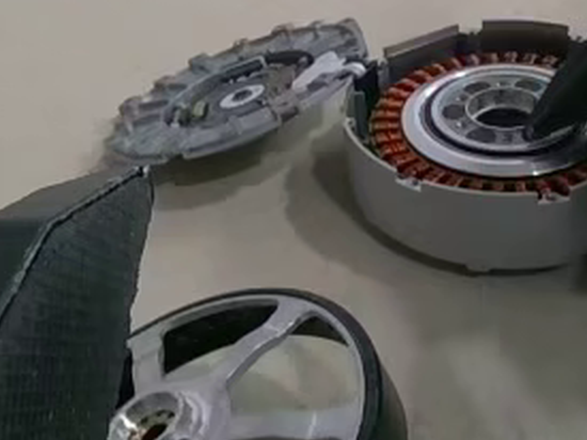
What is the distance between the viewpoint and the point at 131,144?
0.26 m

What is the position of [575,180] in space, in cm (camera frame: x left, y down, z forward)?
(-6.9, -1.0, 20.1)

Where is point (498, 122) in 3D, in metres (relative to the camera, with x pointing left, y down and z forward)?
(-0.057, -0.027, 0.229)

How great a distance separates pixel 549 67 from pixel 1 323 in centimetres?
20.7

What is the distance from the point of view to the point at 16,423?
71 millimetres

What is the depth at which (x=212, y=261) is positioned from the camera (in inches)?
9.06

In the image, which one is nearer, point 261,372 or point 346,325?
point 346,325

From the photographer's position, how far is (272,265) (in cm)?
22.6

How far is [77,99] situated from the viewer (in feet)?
1.02

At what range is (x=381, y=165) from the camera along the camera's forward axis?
213mm

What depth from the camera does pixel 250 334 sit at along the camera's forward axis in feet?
0.54

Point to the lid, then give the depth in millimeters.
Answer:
(240, 92), 268 millimeters

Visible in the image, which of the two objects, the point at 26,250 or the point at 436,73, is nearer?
the point at 26,250

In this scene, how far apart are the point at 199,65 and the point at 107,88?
0.05 metres

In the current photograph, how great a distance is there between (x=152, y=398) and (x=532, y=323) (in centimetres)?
9.0

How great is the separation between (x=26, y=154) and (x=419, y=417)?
0.17 metres

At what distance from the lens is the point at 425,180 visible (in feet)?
0.70

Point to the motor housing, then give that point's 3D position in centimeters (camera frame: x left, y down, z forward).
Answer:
[506,163], at (-5.5, -1.4, 21.2)

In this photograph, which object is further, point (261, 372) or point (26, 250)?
point (261, 372)
